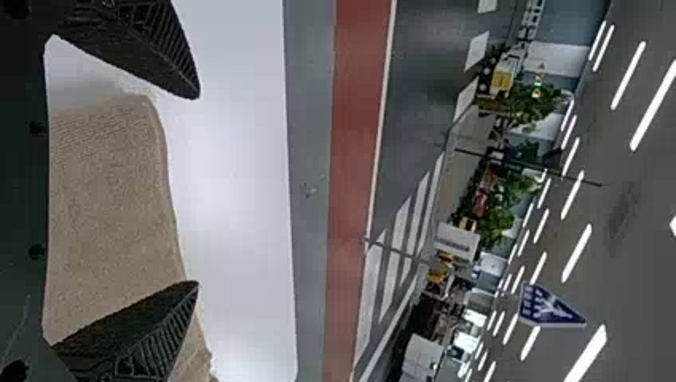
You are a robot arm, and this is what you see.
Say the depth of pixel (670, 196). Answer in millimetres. The camera is 3630 millimetres from pixel (670, 196).
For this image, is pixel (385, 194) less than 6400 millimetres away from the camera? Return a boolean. true
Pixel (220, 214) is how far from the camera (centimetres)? The camera is 42.8 centimetres from pixel (220, 214).
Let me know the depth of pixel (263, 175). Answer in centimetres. Around 47.7 centimetres.
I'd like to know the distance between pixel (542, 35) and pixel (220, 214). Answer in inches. The distance is about 607.5 inches.
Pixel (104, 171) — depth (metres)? Pixel (104, 171) sits about 0.286 metres away.
